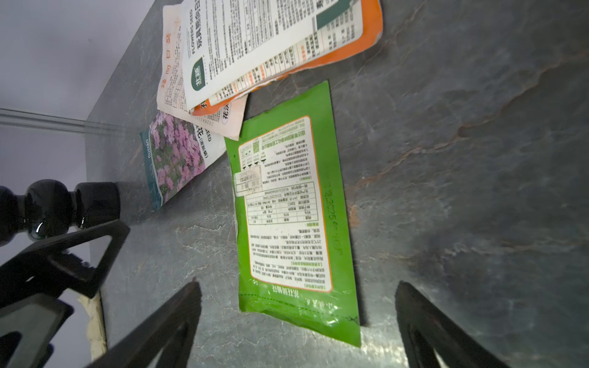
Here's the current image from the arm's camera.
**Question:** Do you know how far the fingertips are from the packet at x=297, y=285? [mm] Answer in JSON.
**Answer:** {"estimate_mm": 52}

